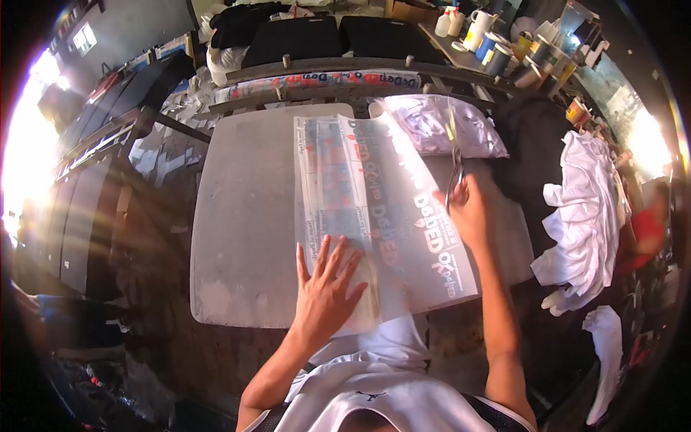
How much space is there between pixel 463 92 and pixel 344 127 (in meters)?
1.41

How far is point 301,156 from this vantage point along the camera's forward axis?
493 mm

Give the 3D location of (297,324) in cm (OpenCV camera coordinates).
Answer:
(-7.7, 18.1, 31.6)

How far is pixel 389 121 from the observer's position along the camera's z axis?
0.54 m

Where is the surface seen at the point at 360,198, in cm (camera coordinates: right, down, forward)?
(3.0, -2.5, 46.2)

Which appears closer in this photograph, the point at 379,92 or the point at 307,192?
the point at 307,192

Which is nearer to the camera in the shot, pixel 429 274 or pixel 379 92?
pixel 429 274

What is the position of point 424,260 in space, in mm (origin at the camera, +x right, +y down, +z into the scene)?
(155, 98, 419)

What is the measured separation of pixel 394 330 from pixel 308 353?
283mm

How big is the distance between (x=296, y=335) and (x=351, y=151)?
0.40 m

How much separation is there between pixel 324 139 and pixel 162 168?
1638 mm

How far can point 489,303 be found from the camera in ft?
1.05

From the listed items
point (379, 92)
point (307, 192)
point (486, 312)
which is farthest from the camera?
point (379, 92)

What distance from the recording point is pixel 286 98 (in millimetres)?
575

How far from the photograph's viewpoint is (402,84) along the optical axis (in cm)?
61.8

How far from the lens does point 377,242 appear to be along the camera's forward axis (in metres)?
0.44

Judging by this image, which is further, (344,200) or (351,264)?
(344,200)

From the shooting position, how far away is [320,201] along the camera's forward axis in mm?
458

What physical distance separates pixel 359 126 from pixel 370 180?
0.16 metres

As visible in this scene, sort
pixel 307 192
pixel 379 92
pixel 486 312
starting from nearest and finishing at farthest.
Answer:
1. pixel 486 312
2. pixel 307 192
3. pixel 379 92

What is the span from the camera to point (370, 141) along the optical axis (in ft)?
1.74

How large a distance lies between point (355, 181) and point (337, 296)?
246 mm

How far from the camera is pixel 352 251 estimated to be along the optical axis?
412 mm
